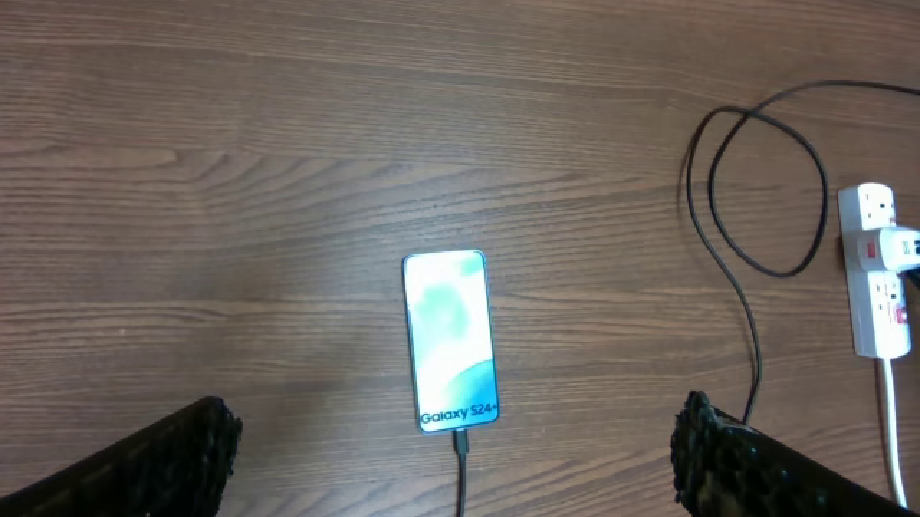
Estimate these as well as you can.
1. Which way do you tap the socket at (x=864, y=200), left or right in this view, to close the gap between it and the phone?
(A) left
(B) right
A
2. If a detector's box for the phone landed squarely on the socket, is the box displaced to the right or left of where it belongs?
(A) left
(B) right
B
